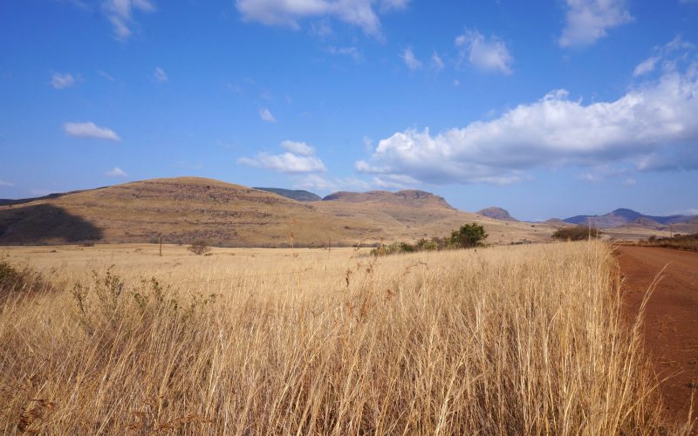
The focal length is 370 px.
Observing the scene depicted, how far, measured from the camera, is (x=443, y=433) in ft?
7.05

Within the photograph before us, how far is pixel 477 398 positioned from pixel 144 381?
100 inches

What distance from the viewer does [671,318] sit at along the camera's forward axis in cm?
528

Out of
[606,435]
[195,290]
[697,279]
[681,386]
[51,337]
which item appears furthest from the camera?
[697,279]

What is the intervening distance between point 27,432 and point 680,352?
18.4ft

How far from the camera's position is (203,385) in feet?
9.61

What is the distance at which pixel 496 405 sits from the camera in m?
2.59

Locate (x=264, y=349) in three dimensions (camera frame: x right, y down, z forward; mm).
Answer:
(-746, 1164, 3277)

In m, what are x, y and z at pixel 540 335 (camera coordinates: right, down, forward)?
(1.71, 1.04, 3.29)

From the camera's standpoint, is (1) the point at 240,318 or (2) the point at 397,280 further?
(2) the point at 397,280

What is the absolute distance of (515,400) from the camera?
8.48 ft

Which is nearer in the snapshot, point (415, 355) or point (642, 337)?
point (415, 355)

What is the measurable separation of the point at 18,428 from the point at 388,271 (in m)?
8.42

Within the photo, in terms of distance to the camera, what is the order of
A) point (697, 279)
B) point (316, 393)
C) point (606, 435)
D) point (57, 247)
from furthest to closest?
1. point (57, 247)
2. point (697, 279)
3. point (316, 393)
4. point (606, 435)

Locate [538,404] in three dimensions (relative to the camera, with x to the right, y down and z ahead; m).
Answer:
(1.14, 1.12, 2.21)

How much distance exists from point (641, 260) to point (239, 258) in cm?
2390

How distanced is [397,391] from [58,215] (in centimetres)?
9029

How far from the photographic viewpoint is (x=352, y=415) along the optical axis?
2.24 meters

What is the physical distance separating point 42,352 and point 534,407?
428cm

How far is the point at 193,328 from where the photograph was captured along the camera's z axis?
4.60 m

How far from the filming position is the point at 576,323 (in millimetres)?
3658

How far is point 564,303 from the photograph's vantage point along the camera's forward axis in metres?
3.66

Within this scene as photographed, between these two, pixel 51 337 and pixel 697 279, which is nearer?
pixel 51 337
